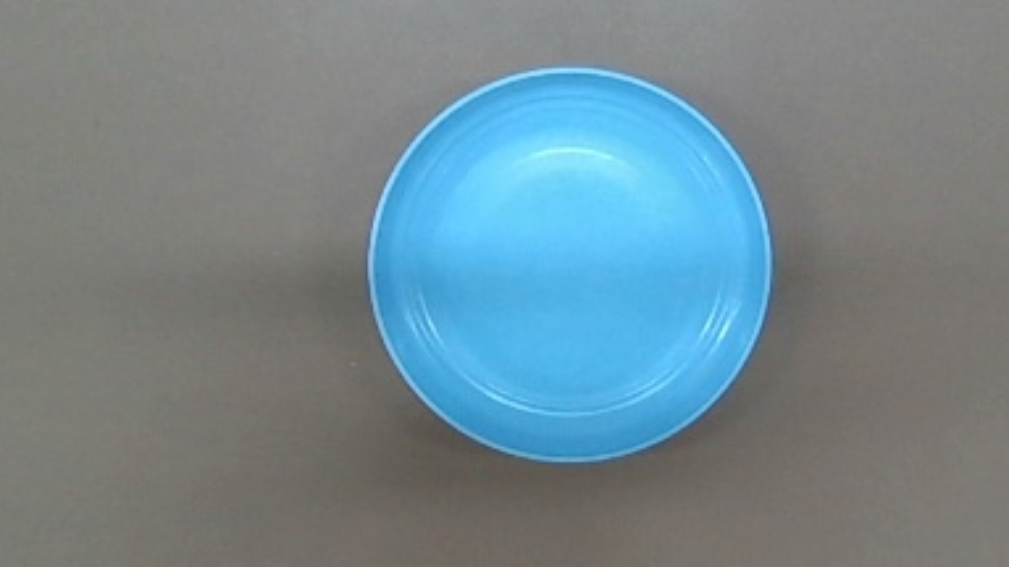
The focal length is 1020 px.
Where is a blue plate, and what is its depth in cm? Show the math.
Pixel: (571, 261)
Edges: (430, 406), (710, 125)
Apparent span = √((710 − 430)² + (406 − 125)²) = 397 px
Real span ≈ 19.7 cm
Distance = focal length × real span ÷ apparent span = 1020 × 19.7 ÷ 397 = 50.6 cm
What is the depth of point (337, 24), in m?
0.499
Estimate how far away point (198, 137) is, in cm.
50.8
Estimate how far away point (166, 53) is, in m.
0.500
